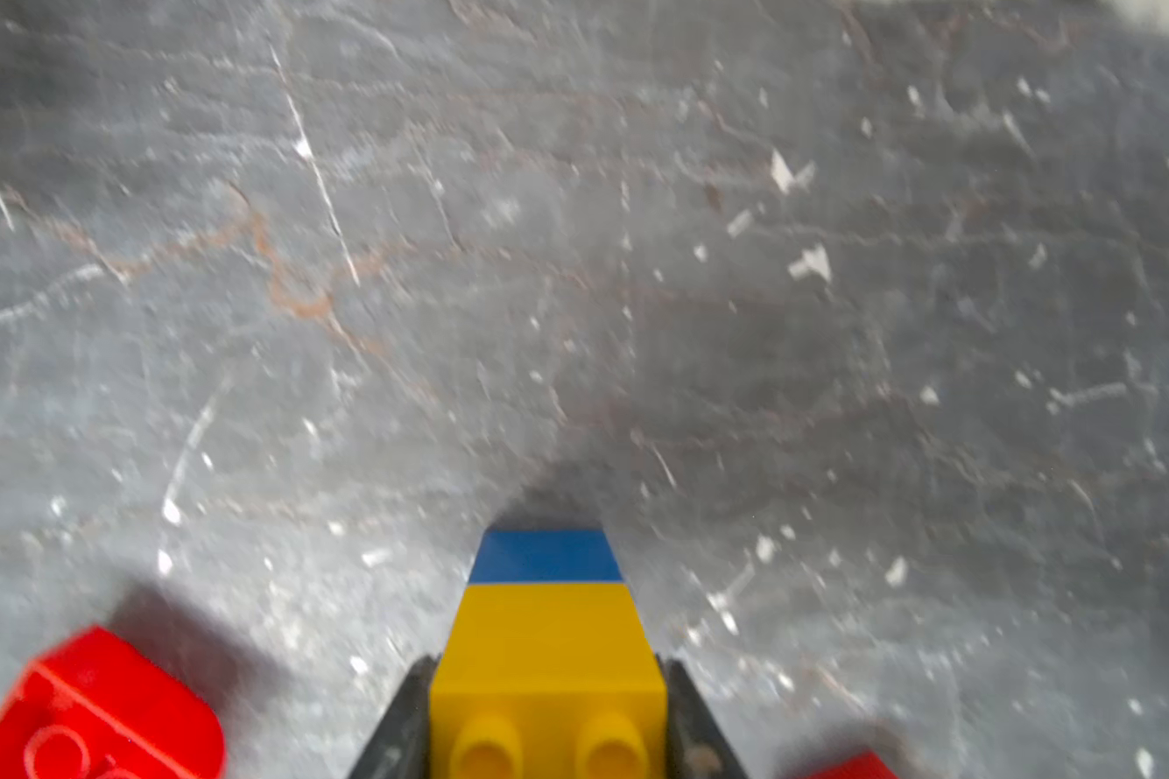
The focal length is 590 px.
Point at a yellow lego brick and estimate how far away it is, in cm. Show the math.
Position in the image: (591, 725)
Opposite edges: (430, 729), (664, 729)
Apparent size = 664 − 430 = 234 px
Physical size ≈ 2.9 cm
Distance = focal length × physical size ÷ apparent size = 590 × 2.9 ÷ 234 = 7.3 cm
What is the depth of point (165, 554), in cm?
14.7
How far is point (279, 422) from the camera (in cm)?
14.9
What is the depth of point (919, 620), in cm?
15.7
